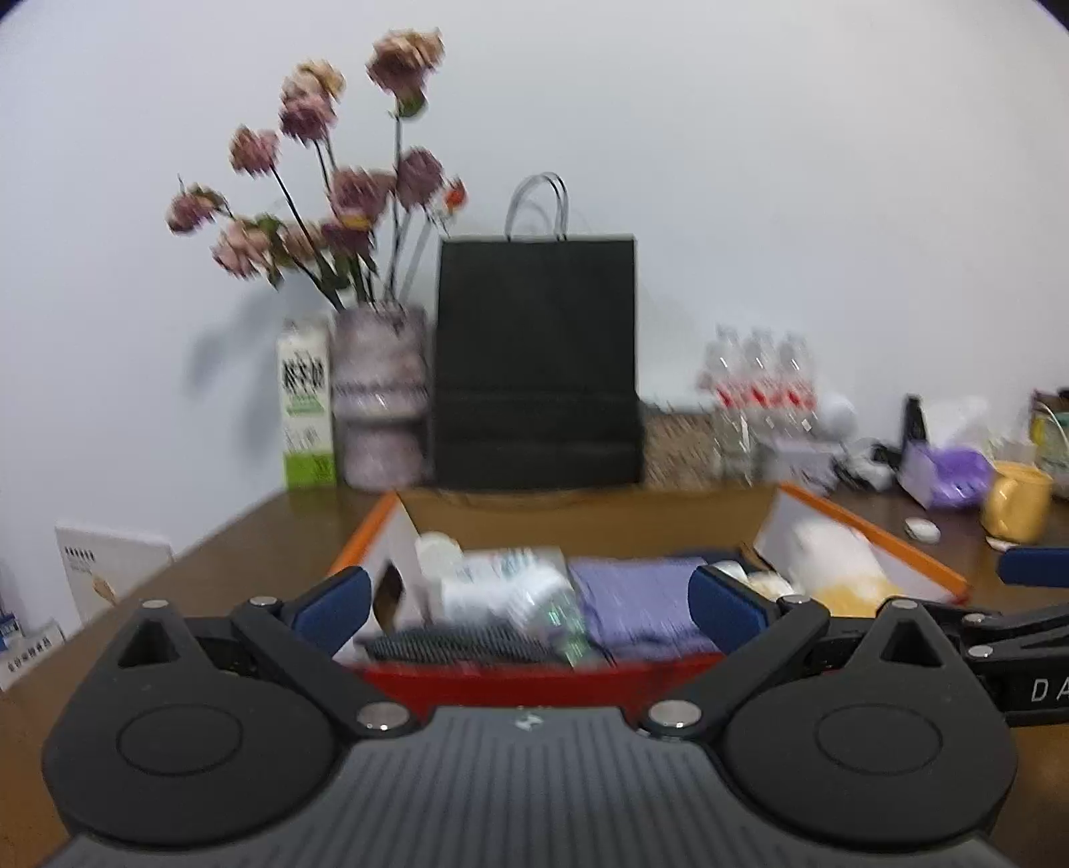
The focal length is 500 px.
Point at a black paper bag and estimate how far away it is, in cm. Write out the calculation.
Position in the image: (536, 402)
Endpoints: (436, 334), (635, 329)
Size in the image = √((635 - 436)² + (334 - 329)²) = 199 px
Actual size ≈ 24.5 cm
Depth = focal length · actual size / size in the image = 500 · 24.5 / 199 = 61.6 cm
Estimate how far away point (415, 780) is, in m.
0.046
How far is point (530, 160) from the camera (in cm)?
65.4
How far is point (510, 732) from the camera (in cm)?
5.6
